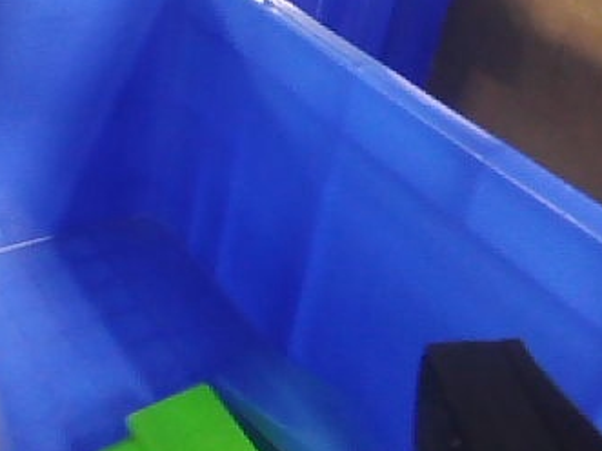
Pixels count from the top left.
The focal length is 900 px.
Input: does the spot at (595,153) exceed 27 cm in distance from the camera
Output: Yes.
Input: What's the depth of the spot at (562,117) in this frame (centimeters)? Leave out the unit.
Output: 51.7
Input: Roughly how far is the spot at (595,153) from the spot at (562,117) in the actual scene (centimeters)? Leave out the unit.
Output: 2.9
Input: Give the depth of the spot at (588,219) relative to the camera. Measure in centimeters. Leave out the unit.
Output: 29.5
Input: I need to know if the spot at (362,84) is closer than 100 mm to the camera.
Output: No.
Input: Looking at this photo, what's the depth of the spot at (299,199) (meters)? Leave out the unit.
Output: 0.396
